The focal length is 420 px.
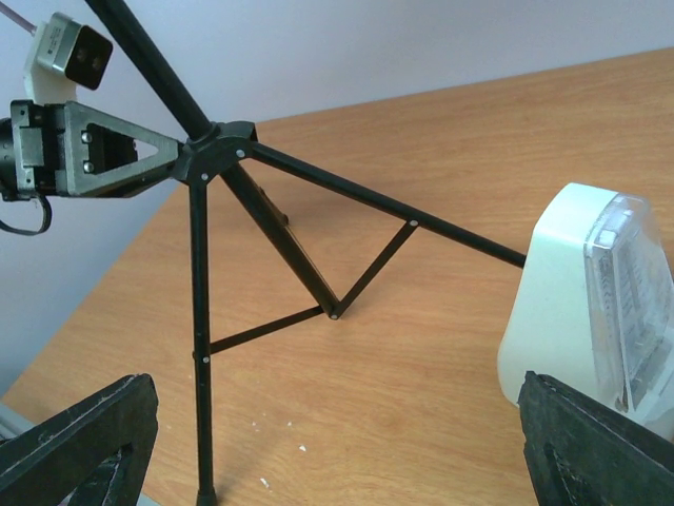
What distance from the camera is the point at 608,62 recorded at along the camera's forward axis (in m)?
0.564

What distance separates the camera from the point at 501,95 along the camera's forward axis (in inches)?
24.30

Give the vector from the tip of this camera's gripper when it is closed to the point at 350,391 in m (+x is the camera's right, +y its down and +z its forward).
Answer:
(0.015, 0.104, 0.309)

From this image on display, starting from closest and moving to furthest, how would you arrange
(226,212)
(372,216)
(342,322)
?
(342,322) < (372,216) < (226,212)

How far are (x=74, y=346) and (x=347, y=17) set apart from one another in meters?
0.690

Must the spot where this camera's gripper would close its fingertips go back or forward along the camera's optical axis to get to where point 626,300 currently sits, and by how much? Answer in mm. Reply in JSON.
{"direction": "forward", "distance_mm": 107}

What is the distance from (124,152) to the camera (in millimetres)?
330

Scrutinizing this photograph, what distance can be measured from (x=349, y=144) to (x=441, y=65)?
19.7 cm

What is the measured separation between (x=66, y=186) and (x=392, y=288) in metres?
0.322

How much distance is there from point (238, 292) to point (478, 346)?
0.330 metres

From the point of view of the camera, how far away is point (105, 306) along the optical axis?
2.282 ft

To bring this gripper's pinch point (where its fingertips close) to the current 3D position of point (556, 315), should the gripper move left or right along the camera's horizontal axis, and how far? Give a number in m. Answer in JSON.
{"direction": "right", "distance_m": 0.118}

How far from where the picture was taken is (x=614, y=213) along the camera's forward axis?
184 millimetres

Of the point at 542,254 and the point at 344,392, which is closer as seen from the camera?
the point at 542,254

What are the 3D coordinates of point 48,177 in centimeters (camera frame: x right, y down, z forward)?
(-20.1, -5.1, 28.9)

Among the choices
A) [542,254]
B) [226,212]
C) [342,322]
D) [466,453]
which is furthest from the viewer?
[226,212]

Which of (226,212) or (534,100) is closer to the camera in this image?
(534,100)

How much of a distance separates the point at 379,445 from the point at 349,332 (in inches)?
4.90

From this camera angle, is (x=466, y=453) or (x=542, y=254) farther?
(x=466, y=453)

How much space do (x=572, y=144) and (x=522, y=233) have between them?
0.483ft

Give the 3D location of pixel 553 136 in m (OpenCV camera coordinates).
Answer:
(0.276, -0.143, 0.516)

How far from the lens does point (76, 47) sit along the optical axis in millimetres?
293

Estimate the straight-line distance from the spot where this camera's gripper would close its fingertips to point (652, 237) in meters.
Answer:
0.190

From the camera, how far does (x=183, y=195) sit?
848 millimetres

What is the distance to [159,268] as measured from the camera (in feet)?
2.310

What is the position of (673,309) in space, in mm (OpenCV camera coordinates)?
(205, 36, 247)

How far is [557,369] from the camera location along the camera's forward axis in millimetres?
247
